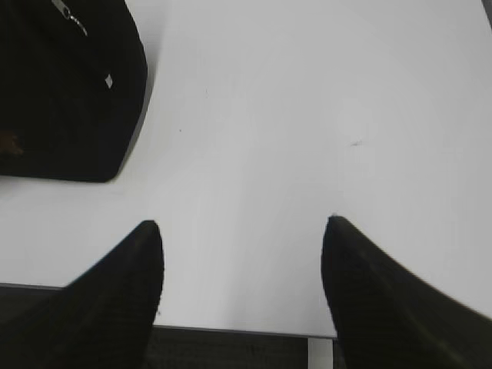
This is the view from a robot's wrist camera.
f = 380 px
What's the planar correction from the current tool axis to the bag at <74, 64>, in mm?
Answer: The gripper should go 134 mm left and 24 mm up.
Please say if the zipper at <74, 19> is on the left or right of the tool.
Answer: Hmm, left.
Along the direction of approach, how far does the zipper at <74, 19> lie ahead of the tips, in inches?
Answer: The zipper at <74, 19>: 9 in.
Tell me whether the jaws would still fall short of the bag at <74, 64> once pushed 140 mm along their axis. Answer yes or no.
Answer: yes
